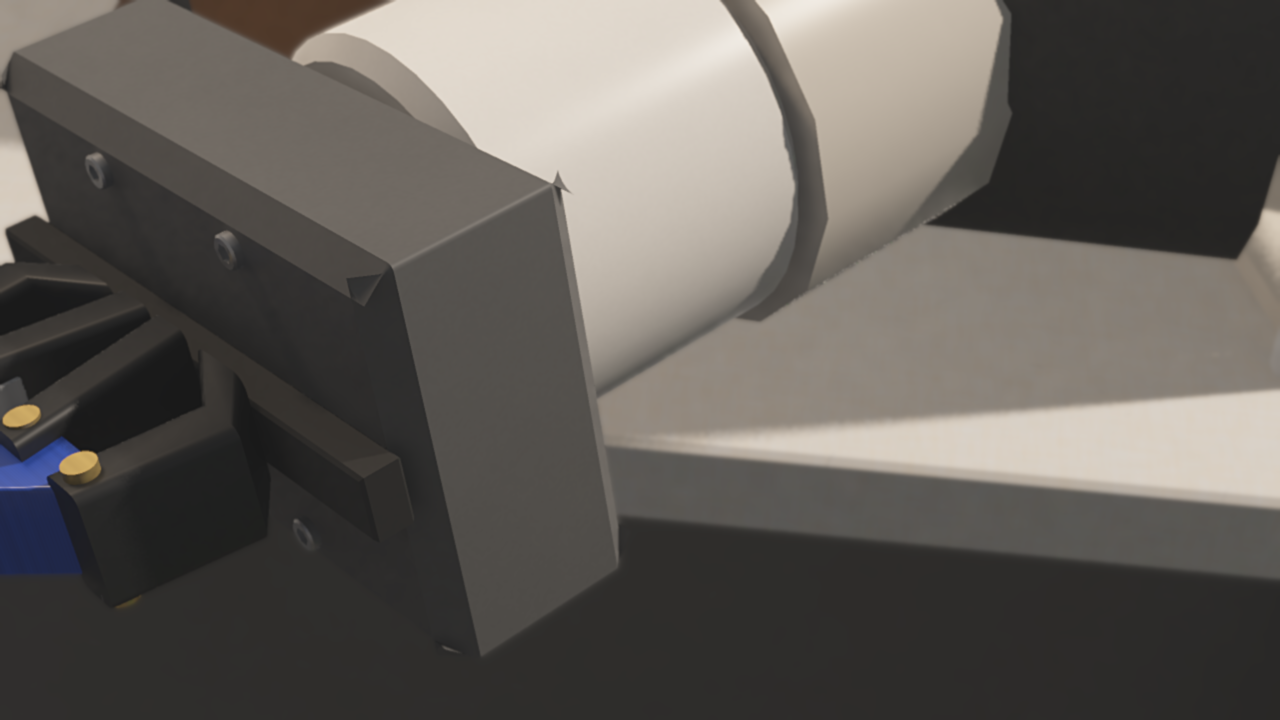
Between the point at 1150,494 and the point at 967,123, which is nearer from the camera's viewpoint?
the point at 967,123

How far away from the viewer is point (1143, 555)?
573 mm

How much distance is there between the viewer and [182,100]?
280mm

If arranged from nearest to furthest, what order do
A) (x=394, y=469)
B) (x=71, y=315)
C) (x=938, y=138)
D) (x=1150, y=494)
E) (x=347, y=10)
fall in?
(x=394, y=469) → (x=71, y=315) → (x=938, y=138) → (x=1150, y=494) → (x=347, y=10)

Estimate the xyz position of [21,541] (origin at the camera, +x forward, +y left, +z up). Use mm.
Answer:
(255, 75, -22)

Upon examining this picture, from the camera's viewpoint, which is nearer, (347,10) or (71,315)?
(71,315)

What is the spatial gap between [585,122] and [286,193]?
0.045 metres

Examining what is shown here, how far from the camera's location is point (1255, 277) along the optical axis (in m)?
0.622

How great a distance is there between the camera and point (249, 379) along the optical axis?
0.877 feet

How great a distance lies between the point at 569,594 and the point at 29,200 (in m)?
0.430

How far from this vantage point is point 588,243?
0.279 meters

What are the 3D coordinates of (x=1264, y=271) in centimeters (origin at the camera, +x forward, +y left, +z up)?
(62.1, -18.4, 2.6)

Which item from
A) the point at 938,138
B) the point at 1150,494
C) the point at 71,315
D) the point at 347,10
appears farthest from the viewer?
the point at 347,10

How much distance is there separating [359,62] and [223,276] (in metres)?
0.036

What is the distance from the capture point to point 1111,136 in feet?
1.060

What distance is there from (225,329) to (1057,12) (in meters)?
0.132

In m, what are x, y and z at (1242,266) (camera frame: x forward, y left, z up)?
(0.631, -0.181, 0.028)

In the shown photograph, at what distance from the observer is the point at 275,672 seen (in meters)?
1.558

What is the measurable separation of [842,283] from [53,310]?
0.366m

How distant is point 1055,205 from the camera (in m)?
0.338

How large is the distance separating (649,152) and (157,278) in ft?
0.226

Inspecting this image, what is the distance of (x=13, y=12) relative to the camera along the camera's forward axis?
2.452ft

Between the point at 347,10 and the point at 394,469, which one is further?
the point at 347,10
